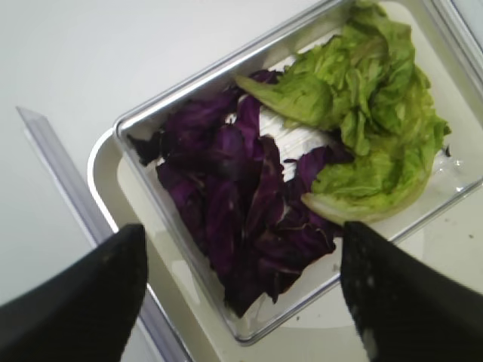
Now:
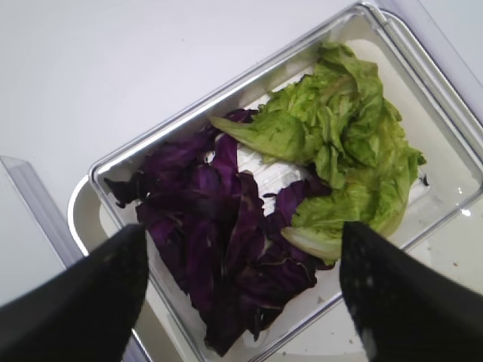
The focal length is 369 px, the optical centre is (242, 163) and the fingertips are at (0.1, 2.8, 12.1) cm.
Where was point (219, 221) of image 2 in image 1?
[241, 184]
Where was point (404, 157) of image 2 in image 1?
[430, 126]
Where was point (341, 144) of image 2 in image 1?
[368, 109]
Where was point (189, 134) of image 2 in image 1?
[213, 93]
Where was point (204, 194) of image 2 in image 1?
[228, 155]
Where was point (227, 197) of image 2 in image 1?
[249, 160]
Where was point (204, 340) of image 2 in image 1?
[223, 301]
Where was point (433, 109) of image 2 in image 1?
[467, 77]
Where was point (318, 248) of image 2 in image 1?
[338, 215]
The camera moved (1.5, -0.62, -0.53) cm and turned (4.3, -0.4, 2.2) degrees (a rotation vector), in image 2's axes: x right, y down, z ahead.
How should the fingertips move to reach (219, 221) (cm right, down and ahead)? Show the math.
Same point in image 1: (241, 184)
Lens distortion: small
With the camera's turn undone = (241, 184) rotated by (-4.3, 0.4, -2.2) degrees = (245, 212)
Shift in x = 245 - 219 = 26 px
Pixels from centre = 245 - 242 = 3 px
Depth = (focal length * move right - pixels from centre * move ahead) / shift = (369 * 1.5 - 3 * (-0.53)) / 26 = (553.5 - (-1.59)) / 26 = 555.09 / 26 = 21.3 cm
Right of the camera = (x - centre x) * depth / focal length = (219 - 242) * 21.3 / 369 = -1.3 cm
Down from the camera = (y - centre y) * depth / focal length = (221 - 163) * 21.3 / 369 = 3.3 cm
Offset = (right, down, depth) - fingertips = (-1.3, 3.3, 21.3) - (0.1, 2.8, 12.1) = (-1.4, 0.5, 9.2) cm
Would the fingertips close on that exact spot? no
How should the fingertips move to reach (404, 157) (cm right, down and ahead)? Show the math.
Same point in image 1: (430, 126)
Lens distortion: small
With the camera's turn undone = (430, 126) rotated by (-4.3, 0.4, -2.2) degrees = (431, 147)
Shift in x = 431 - 404 = 27 px
Pixels from centre = 431 - 242 = 189 px
Depth = (focal length * move right - pixels from centre * move ahead) / shift = (369 * 1.5 - 189 * (-0.53)) / 27 = (553.5 - (-100.17)) / 27 = 653.67 / 27 = 24.2 cm
Right of the camera = (x - centre x) * depth / focal length = (404 - 242) * 24.2 / 369 = 10.6 cm
Down from the camera = (y - centre y) * depth / focal length = (157 - 163) * 24.2 / 369 = -0.4 cm
Offset = (right, down, depth) - fingertips = (10.6, -0.4, 24.2) - (0.1, 2.8, 12.1) = (10.5, -3.2, 12.1) cm
Would the fingertips close on that exact spot? no
